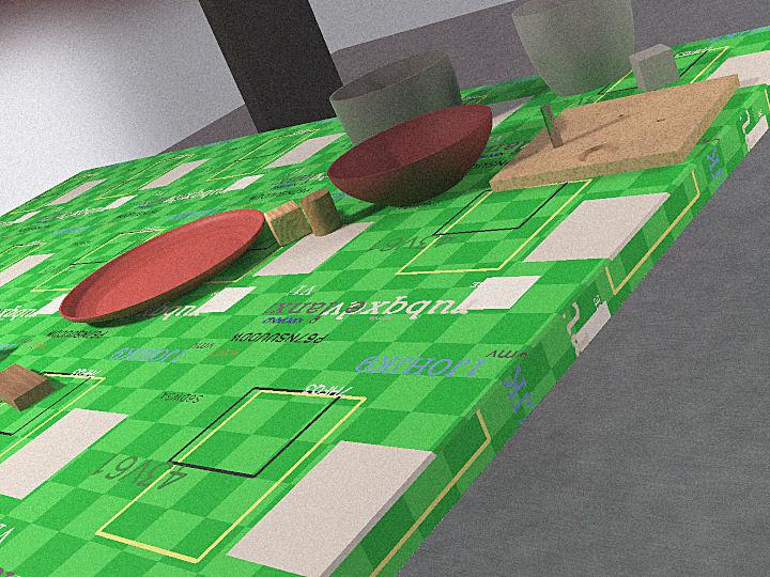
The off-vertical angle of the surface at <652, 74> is 0°.
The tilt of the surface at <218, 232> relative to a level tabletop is 19°.
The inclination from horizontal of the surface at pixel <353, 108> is 88°.
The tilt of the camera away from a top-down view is 69°.
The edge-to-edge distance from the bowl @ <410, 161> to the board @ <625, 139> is 25 mm.
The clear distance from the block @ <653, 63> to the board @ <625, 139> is 27 mm.
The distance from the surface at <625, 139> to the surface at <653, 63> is 138 mm.
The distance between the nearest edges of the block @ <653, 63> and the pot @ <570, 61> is 37 mm.
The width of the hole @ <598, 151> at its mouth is 31 mm.
